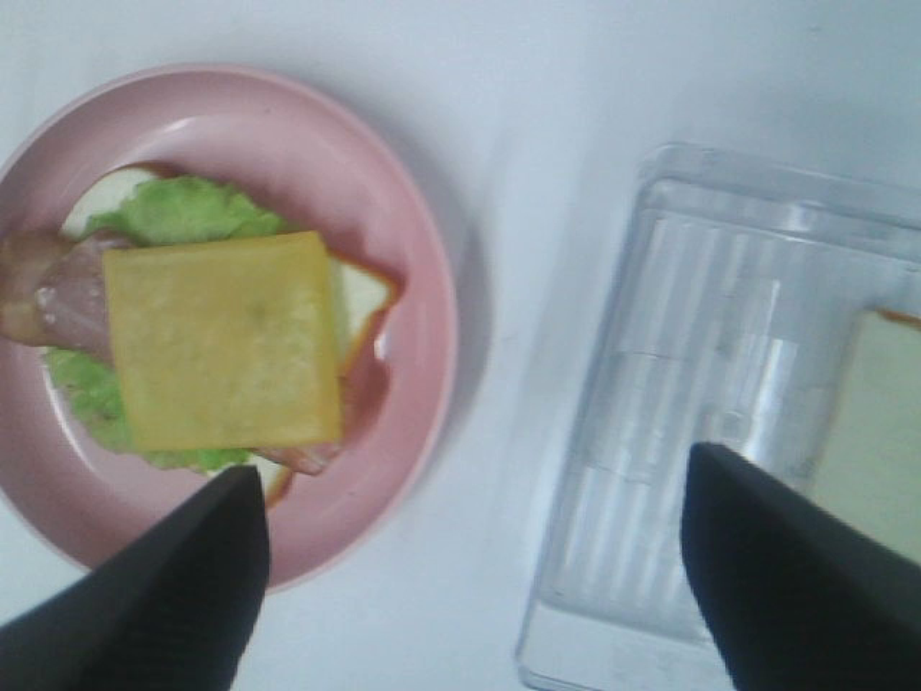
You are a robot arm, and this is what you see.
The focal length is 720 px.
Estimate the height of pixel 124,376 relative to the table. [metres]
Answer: 0.031 meters
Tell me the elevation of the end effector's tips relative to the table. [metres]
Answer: 0.177 meters
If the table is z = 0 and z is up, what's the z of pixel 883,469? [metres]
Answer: 0.039 meters
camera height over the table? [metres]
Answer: 0.294 meters
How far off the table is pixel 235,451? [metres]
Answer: 0.026 meters
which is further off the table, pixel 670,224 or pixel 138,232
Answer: pixel 138,232
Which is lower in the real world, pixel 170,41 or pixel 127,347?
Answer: pixel 170,41
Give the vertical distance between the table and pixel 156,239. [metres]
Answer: 0.026 meters
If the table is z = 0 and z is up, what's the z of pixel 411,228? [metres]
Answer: 0.017 meters
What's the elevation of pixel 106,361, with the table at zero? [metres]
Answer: 0.029 meters
